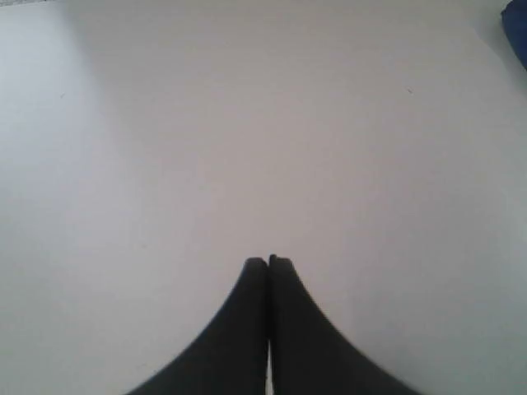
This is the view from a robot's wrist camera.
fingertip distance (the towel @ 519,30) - 44.0cm.
